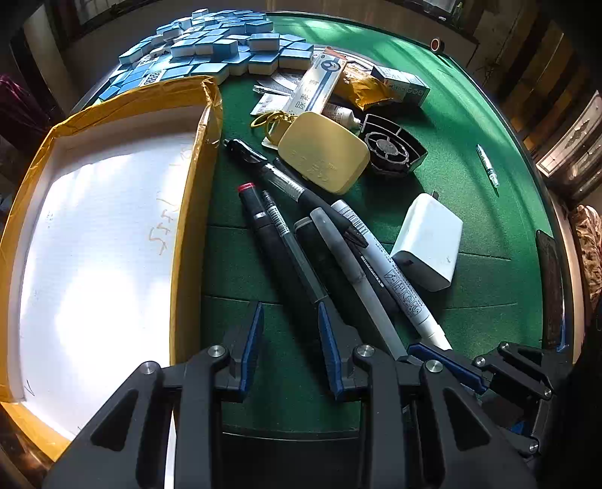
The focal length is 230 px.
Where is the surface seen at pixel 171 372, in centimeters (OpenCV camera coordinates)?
(-4.5, 4.7, 7.0)

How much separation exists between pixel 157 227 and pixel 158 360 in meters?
0.088

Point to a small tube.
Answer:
(488, 164)

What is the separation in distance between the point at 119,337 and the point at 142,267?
0.167 ft

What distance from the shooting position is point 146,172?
159 mm

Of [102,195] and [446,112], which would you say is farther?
[446,112]

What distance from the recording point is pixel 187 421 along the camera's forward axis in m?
0.047

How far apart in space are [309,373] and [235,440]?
6.5 cm

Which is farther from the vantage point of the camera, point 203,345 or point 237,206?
point 237,206

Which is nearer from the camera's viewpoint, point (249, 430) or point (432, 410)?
point (432, 410)

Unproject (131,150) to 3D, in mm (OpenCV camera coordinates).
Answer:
(-148, -91, 167)

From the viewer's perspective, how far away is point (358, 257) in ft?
0.467

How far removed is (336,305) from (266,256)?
0.052 m

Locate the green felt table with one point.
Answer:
[470,123]

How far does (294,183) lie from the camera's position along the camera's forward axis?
15.3 centimetres

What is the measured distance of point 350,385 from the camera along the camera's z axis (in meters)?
0.067

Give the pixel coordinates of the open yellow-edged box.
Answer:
(110, 233)

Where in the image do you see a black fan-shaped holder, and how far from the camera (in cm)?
(393, 149), 16.1 cm

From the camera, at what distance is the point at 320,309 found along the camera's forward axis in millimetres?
112

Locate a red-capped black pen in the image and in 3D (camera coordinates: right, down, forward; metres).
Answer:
(262, 233), at (-0.016, -0.009, 0.143)

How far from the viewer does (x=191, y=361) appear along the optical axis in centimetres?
7.2

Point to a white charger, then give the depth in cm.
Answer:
[428, 240], 13.2 cm

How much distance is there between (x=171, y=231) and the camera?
0.466 ft
